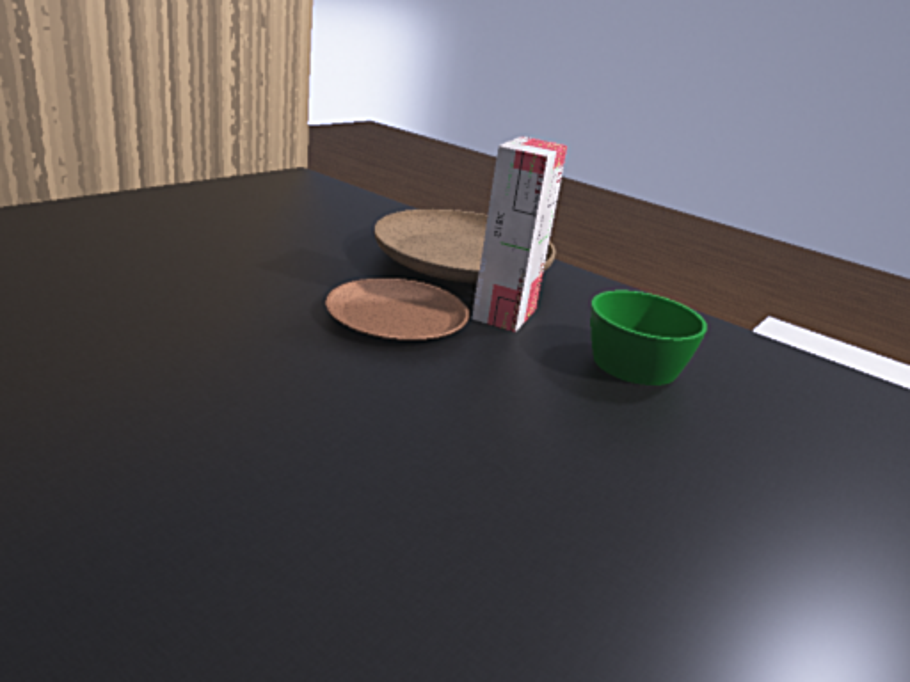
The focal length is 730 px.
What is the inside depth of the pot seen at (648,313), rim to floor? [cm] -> 5.6 centimeters
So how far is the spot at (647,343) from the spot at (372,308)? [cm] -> 30.8 centimeters
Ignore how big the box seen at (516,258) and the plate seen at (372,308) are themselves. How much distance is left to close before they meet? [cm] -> 0.8 centimeters
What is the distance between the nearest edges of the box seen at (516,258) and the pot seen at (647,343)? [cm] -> 7.6 centimeters
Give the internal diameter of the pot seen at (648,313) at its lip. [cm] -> 11.3 centimeters
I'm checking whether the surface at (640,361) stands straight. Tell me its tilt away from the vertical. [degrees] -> 14 degrees
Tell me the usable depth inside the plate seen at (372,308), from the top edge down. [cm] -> 1.0 centimeters
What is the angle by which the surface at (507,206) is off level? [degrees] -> 90 degrees
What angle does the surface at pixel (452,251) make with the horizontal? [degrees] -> 0 degrees
